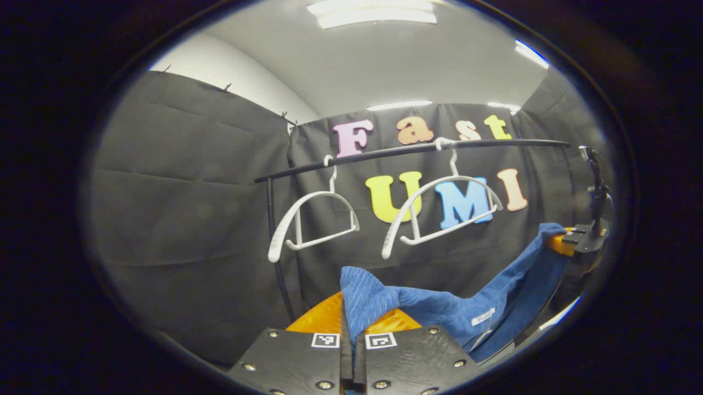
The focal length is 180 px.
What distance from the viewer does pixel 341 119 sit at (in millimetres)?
1245

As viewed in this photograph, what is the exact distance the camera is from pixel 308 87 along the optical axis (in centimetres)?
227.6

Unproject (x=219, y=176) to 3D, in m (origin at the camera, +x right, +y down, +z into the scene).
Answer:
(-0.682, -0.135, 0.718)

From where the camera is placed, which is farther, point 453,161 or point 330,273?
point 330,273

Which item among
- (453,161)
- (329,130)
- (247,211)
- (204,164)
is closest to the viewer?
(453,161)

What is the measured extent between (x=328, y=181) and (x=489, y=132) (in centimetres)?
117.3

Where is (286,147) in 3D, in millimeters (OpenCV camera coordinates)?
(-511, -469, 1272)

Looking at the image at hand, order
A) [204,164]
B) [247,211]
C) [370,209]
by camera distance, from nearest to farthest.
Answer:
[204,164] → [247,211] → [370,209]

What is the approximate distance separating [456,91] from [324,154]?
8.382 ft

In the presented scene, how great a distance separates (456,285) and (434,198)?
606 mm

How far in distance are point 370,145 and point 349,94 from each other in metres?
2.113

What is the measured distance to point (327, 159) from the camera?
1.257ft

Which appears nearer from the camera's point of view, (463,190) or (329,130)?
(463,190)

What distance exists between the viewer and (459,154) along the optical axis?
0.899 metres

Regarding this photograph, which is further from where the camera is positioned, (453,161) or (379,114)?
(379,114)

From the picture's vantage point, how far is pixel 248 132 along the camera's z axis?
95.2 centimetres

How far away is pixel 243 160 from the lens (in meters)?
0.882

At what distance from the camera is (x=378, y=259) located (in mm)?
895

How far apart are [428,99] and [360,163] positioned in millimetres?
2426

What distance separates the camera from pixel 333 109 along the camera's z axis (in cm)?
296.8

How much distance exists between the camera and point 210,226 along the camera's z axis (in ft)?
2.003

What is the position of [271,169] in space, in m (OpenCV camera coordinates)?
(-0.535, -0.225, 1.077)

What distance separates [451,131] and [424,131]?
0.196m
